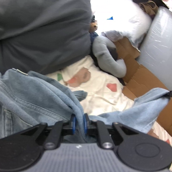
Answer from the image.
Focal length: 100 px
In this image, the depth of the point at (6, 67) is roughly 24.6cm.
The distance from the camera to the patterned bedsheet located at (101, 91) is 44.7cm.
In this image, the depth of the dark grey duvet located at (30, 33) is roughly 26.5cm.
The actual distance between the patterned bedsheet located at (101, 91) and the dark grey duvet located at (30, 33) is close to 38.6cm.
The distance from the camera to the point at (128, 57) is 64.7cm.
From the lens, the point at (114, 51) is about 61.0cm away.
